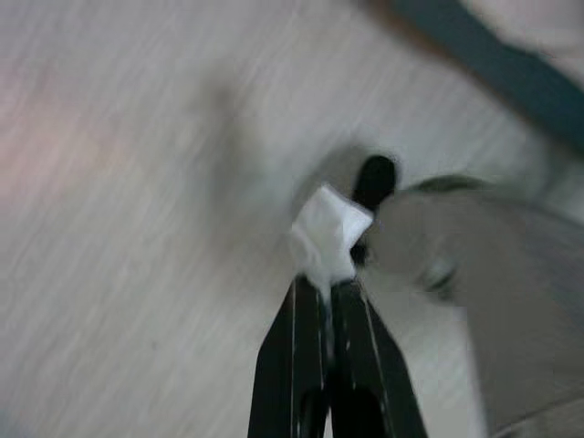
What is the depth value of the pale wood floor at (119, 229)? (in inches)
The pale wood floor at (119, 229) sits about 23.4in away.
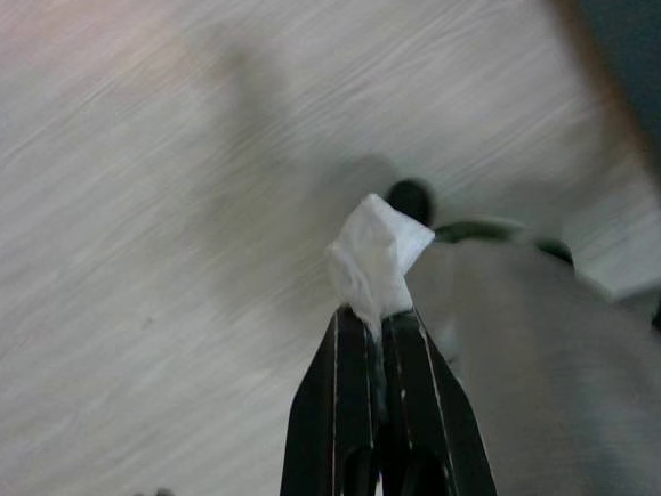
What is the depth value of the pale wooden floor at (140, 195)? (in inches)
The pale wooden floor at (140, 195) sits about 23.3in away.
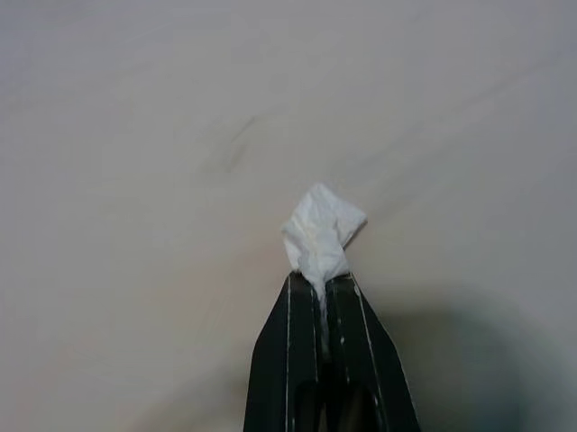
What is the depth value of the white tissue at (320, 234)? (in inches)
The white tissue at (320, 234) sits about 4.0in away.
